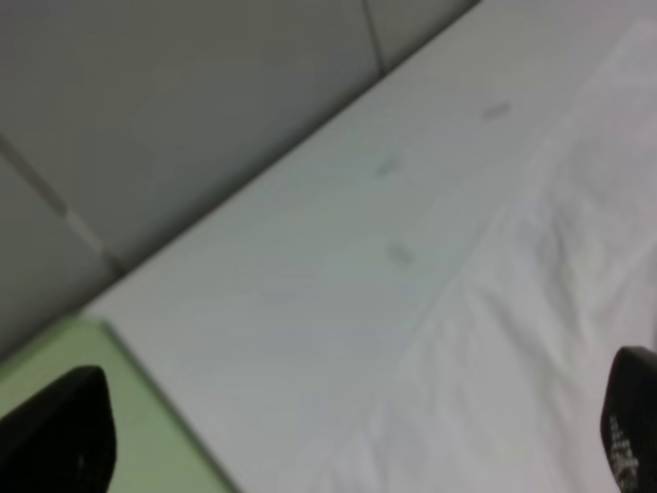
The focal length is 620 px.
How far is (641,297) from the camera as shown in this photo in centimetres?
47.6

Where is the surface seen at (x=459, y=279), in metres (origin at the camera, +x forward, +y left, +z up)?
(0.541, -0.113, -0.028)

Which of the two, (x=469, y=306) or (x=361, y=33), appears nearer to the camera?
(x=469, y=306)

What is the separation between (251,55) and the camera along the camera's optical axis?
67.2 centimetres

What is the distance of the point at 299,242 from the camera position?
65.3cm

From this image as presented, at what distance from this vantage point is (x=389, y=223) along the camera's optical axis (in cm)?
62.8

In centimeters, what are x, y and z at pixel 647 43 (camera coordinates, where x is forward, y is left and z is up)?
(71.3, -36.0, 22.9)

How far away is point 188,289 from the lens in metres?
0.652

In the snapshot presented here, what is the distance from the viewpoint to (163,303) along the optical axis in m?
0.648

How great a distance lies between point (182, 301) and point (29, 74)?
25.1cm

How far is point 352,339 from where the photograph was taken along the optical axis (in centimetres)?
52.8

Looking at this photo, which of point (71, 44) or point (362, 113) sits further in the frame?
point (362, 113)

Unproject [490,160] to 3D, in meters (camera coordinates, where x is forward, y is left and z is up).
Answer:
(0.648, -0.168, 0.089)

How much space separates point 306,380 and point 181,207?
0.915 ft

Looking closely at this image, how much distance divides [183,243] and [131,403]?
0.216 meters

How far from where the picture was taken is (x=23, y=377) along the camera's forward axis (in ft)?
2.085

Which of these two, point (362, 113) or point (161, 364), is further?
point (362, 113)

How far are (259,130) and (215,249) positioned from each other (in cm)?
15.1

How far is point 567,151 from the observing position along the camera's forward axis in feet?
2.040

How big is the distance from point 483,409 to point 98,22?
44.7 cm

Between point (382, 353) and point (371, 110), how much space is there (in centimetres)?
39.8
